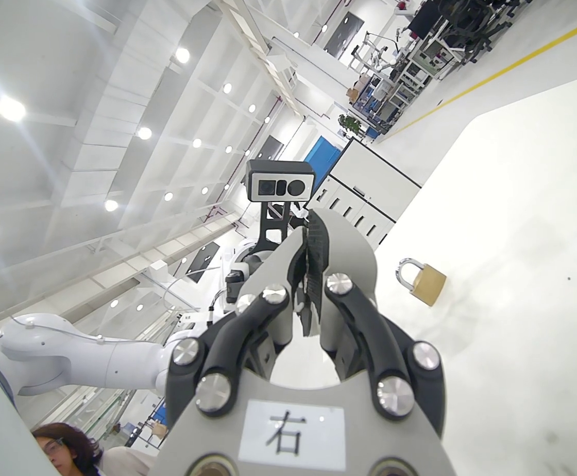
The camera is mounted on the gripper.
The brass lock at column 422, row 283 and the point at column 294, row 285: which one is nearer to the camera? The point at column 294, row 285
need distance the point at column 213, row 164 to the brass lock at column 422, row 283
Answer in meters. 5.885 meters
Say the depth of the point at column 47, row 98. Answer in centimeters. 243.2 centimeters
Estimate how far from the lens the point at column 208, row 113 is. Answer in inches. 175.3 inches
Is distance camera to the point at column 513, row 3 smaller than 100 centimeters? No
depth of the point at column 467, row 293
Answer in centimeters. 26.0 centimeters
